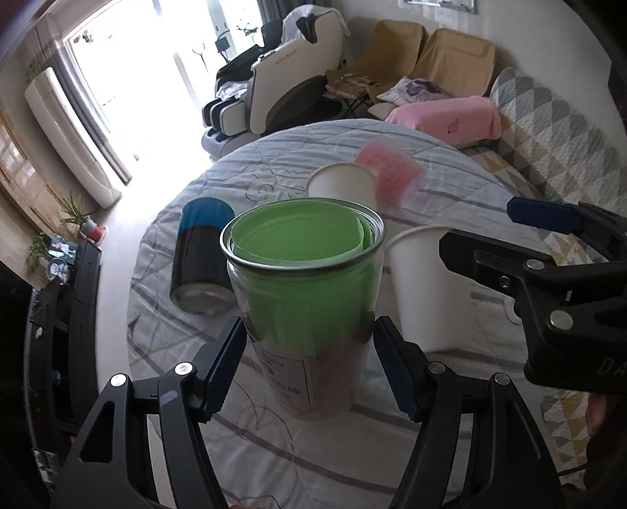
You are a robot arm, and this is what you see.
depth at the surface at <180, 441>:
4.2 centimeters
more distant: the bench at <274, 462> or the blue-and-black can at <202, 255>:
the blue-and-black can
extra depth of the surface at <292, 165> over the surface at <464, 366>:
17.3 centimeters
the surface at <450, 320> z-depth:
13.7 centimeters
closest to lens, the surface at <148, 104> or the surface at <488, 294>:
the surface at <488, 294>
